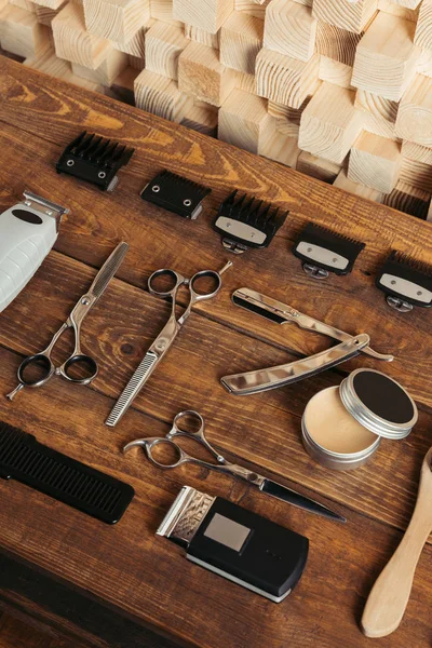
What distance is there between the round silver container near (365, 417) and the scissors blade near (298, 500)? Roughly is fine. Close to 7 centimeters.
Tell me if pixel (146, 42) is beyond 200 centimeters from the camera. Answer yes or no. no
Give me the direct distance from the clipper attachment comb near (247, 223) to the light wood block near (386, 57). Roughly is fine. Approximately 16 centimeters.
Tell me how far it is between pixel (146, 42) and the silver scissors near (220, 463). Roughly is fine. approx 41 centimeters
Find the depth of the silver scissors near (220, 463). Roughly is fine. Somewhere near 93 centimeters.
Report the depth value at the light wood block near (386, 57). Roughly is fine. The light wood block near (386, 57) sits about 101 centimeters away.
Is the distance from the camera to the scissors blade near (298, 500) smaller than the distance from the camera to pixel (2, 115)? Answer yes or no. yes
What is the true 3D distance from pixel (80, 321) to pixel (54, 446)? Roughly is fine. It's about 10 centimeters.
